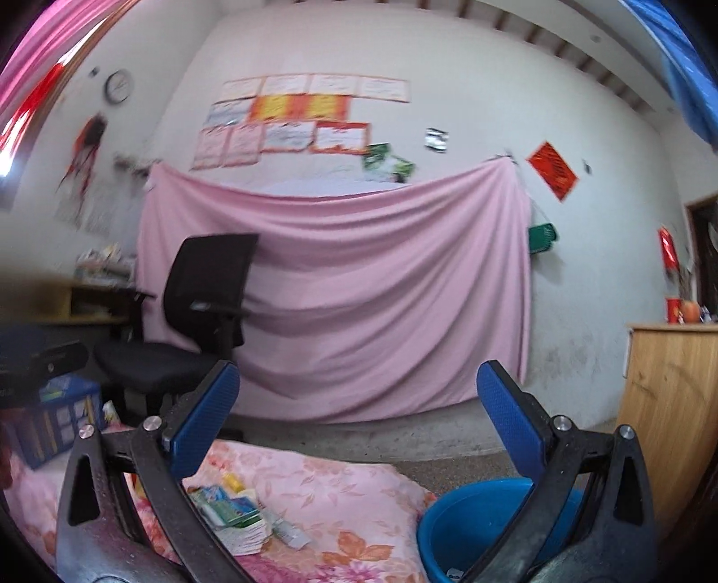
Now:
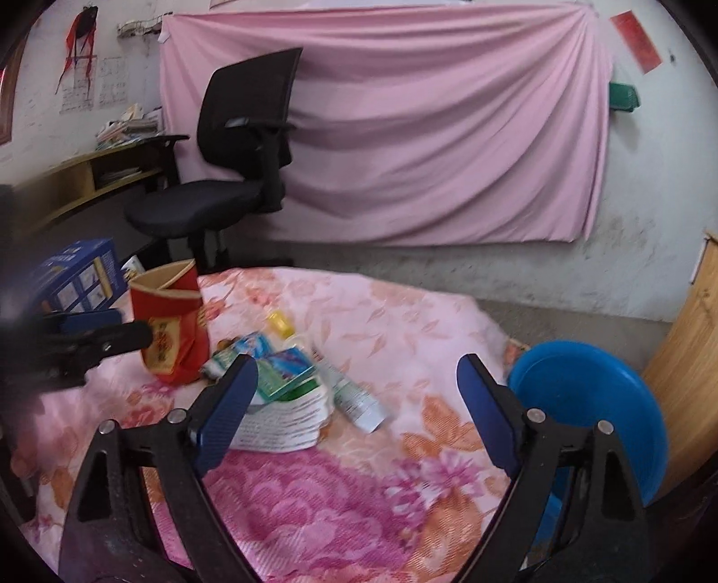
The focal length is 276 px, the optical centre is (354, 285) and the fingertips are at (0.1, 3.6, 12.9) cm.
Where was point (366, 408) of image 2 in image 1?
[296, 536]
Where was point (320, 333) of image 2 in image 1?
[263, 491]
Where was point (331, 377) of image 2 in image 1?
[271, 517]
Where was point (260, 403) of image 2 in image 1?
[221, 525]
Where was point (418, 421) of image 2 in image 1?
[334, 545]
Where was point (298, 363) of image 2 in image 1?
[247, 506]
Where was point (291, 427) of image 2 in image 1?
[243, 542]
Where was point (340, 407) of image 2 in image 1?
[277, 535]
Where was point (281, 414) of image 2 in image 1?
[236, 534]
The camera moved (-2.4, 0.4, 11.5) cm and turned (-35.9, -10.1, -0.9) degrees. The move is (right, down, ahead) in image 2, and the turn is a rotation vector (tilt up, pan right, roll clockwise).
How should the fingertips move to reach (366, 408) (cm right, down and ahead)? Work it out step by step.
Same point in image 1: (296, 536)
Lens distortion: too large to triangulate
Depth by eye ~ 17.6 cm
Right of the camera ~ 0.8 cm
Down from the camera ~ 8.5 cm
Offset = (right, down, depth) - fingertips = (0.8, 8.5, 17.6) - (0.1, 3.6, 12.9) = (0.7, 4.9, 4.7) cm
Between the fingers? no
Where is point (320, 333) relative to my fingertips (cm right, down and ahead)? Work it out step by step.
Same point in image 1: (263, 491)
Lens distortion: too large to triangulate
Depth by eye ~ 26.8 cm
Right of the camera = (x - centre x) * depth / focal length = (320 - 354) * 26.8 / 276 = -3.3 cm
Down from the camera = (y - centre y) * depth / focal length = (333 - 285) * 26.8 / 276 = 4.7 cm
Offset = (right, down, depth) - fingertips = (-3.3, 4.7, 26.8) - (0.1, 3.6, 12.9) = (-3.4, 1.1, 13.9) cm
Between the fingers? no
